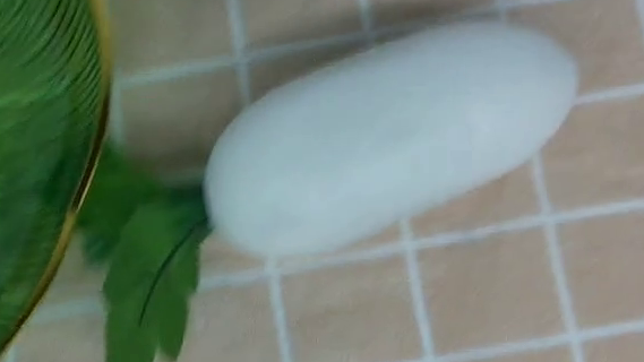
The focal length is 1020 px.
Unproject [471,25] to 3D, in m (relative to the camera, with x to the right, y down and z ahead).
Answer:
(0.045, -0.047, 0.317)

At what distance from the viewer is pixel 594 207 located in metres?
0.333

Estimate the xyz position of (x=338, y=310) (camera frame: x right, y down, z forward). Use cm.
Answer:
(0.5, 4.2, 33.4)

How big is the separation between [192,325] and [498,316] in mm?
98

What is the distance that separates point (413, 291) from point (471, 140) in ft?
0.188

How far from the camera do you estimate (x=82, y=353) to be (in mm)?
335

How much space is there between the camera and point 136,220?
0.335 metres

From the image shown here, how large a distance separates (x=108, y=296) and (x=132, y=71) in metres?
0.080

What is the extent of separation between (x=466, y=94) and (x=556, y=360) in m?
0.089

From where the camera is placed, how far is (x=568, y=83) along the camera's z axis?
0.314 metres

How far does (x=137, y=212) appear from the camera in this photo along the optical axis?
13.23 inches

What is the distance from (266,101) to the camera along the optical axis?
1.036 feet

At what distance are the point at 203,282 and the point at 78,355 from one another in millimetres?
48

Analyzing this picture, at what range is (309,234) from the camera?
30.1 centimetres

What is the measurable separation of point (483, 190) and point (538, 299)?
0.038m

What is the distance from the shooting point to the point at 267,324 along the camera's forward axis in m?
0.335

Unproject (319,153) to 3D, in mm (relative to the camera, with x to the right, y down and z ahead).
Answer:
(-1, -8, 303)

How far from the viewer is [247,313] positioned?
0.336m
